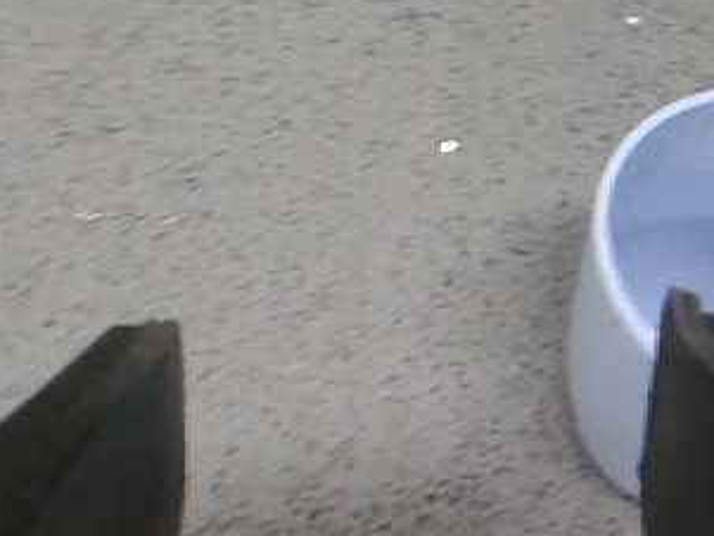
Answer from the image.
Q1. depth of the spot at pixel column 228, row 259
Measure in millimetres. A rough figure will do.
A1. Depth: 354 mm.

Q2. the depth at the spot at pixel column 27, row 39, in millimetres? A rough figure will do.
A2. Depth: 392 mm.

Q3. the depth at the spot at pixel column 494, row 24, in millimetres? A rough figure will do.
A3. It's roughly 394 mm from the lens.

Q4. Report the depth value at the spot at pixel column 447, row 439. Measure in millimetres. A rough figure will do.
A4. The depth is 330 mm.

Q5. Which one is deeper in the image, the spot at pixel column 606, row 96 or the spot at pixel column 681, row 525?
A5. That would be the spot at pixel column 606, row 96.

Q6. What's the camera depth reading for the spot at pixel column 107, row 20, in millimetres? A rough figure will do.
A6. The camera is 395 mm from the spot at pixel column 107, row 20.

